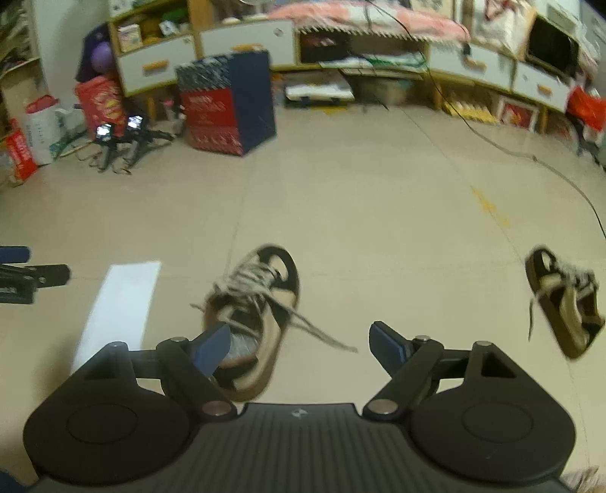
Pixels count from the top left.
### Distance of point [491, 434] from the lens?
It's about 38 millimeters away.

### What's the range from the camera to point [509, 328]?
Approximately 360 millimeters.

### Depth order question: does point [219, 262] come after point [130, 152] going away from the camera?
No

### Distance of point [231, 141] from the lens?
That's 744 millimeters.

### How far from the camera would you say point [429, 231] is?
It's 523 millimeters away.

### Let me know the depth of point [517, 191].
Somewhere near 633 millimeters.

